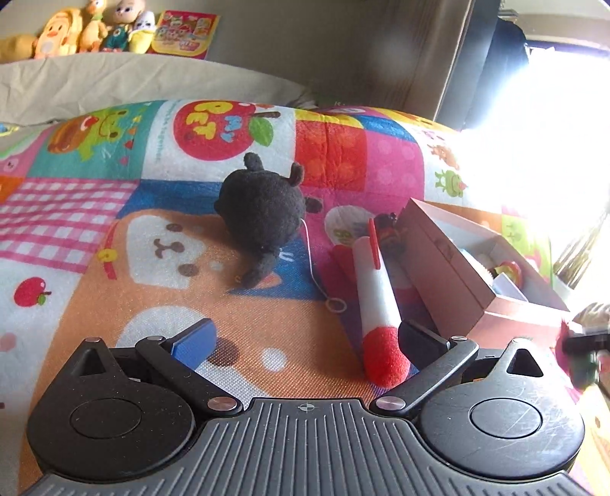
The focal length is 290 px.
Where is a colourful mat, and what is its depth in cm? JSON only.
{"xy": [114, 228], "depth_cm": 21.8}
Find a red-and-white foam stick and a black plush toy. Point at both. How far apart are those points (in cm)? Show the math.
Red-and-white foam stick: at (376, 290), depth: about 21.6 cm
Black plush toy: at (263, 217), depth: about 23.6 cm
Offset in the image plane: about 10.8 cm
Depth offset = 23.6 - 21.6 = 2.0 cm
Total distance = sqrt(offset in the image plane^2 + depth offset^2) = sqrt(10.8^2 + 2.0^2) = 11.0 cm
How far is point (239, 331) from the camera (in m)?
0.176
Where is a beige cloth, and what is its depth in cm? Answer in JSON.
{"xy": [114, 80], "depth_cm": 69.1}
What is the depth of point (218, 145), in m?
0.337
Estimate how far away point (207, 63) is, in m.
0.776
